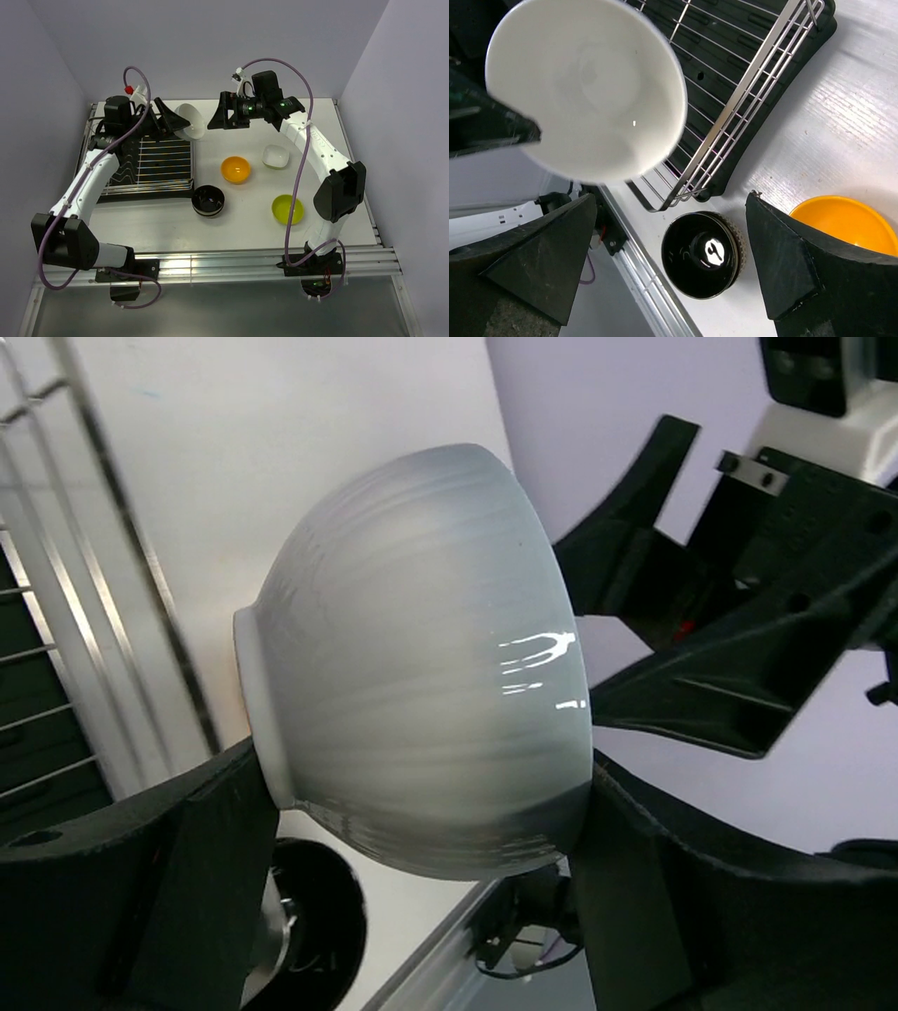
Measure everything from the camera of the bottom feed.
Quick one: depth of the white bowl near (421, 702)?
It's 11 cm away.

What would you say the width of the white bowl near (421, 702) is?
roughly 7 cm

